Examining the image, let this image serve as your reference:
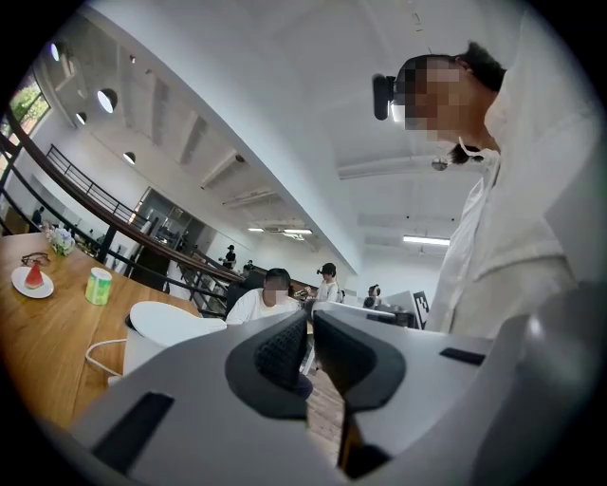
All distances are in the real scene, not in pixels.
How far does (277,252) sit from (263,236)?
1013mm

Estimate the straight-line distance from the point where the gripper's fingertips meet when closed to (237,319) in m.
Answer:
0.94

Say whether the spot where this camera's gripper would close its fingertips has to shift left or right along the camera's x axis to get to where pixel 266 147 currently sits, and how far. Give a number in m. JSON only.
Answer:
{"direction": "left", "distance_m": 0.441}

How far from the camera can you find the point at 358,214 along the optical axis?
3684mm

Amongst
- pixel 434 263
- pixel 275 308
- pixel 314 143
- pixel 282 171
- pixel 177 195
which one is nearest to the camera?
pixel 275 308

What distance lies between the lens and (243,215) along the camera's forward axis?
18.487 ft

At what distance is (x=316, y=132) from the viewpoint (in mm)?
2019

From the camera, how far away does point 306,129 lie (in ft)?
6.14

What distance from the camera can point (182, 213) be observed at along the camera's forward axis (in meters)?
4.55

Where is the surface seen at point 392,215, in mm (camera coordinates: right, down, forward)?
(2117, -641, 3179)

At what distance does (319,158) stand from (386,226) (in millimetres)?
2446

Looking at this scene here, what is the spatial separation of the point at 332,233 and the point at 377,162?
1487 millimetres

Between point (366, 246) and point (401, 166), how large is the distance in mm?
2841

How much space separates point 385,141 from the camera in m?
1.81

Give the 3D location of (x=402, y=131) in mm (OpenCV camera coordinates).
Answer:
(1410, -1615, 1539)

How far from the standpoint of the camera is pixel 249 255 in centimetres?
536.7

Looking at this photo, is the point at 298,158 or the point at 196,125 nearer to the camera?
the point at 298,158

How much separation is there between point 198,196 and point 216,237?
6.200 ft

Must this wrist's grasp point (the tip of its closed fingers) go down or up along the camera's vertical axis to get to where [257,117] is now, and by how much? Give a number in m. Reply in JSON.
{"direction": "up", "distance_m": 1.434}

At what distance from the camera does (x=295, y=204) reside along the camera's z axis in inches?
76.24

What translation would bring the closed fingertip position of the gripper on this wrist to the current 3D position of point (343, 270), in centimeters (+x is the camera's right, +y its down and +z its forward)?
(120.1, 84.1, 432.1)

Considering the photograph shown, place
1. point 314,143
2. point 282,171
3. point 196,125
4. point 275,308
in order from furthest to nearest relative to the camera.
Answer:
point 196,125, point 314,143, point 282,171, point 275,308

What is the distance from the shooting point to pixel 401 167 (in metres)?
1.96

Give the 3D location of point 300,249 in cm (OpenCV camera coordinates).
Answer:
(-20.6, 26.1, 518.5)

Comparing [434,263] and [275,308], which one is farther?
[434,263]

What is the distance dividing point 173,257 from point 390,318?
132.9 centimetres

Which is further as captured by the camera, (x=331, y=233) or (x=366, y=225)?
(x=366, y=225)
